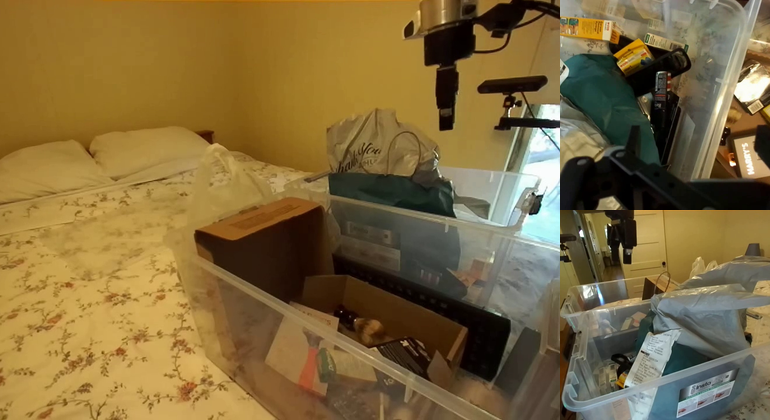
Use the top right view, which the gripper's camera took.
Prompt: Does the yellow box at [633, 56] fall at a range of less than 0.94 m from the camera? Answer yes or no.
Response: yes

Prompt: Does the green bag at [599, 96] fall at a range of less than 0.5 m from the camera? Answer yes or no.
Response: yes

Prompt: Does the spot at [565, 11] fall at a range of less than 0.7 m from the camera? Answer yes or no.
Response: yes

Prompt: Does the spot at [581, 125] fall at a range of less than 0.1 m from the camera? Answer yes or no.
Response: no

